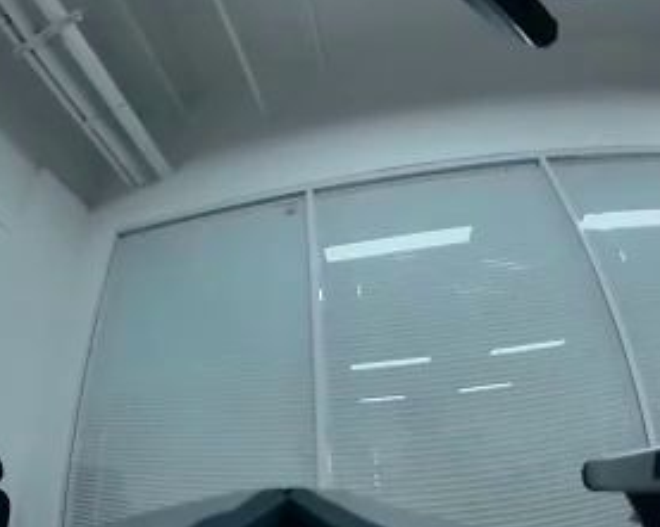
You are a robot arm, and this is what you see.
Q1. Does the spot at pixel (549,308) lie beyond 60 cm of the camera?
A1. yes

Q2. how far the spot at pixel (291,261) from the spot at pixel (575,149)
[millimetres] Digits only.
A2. 1444

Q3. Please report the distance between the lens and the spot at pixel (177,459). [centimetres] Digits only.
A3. 109

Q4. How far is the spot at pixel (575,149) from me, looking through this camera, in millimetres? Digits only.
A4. 1584

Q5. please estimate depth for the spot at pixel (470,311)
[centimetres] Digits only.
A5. 125

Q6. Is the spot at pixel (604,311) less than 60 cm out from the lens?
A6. no

